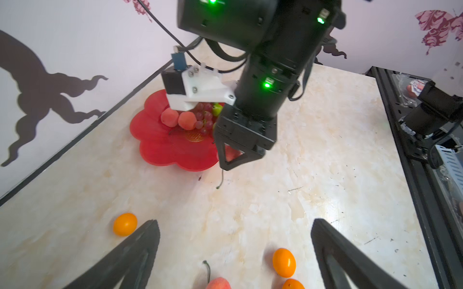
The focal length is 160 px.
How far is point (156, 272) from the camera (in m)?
0.237
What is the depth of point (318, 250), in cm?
8.8
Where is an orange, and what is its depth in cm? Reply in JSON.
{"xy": [283, 258], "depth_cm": 23.2}
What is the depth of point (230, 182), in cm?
32.5
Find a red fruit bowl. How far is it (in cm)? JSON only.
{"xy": [169, 146], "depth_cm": 36.3}
